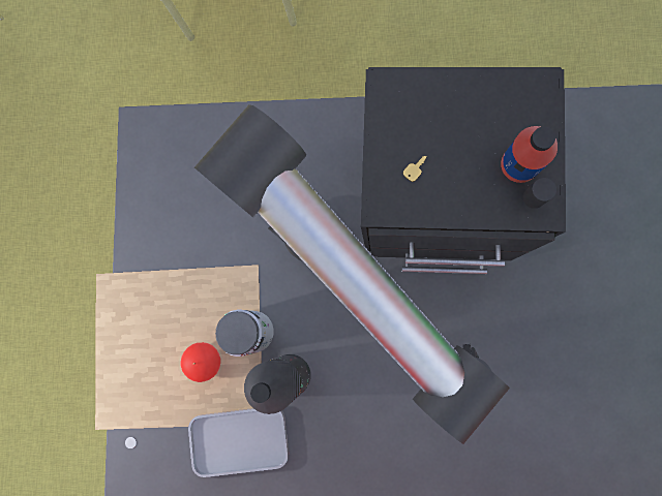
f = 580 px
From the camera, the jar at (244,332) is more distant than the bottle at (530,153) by 0.3 metres.
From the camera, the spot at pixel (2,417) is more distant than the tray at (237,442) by 0.8 metres.
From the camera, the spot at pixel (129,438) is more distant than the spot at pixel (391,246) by 0.2 metres.
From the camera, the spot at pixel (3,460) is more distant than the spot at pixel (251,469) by 0.8 metres.
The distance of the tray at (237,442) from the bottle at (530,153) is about 0.8 metres.
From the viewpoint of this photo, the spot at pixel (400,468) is 1.2 metres away.
